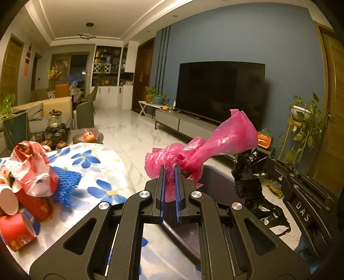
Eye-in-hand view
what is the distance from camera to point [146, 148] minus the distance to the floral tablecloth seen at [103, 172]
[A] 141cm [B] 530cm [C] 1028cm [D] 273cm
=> A
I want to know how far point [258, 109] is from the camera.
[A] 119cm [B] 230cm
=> A
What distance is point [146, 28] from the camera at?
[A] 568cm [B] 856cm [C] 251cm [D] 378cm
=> C
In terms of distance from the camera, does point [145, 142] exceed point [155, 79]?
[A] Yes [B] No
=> B
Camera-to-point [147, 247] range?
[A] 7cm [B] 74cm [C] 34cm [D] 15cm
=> D
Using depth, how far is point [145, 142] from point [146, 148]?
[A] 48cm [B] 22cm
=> B
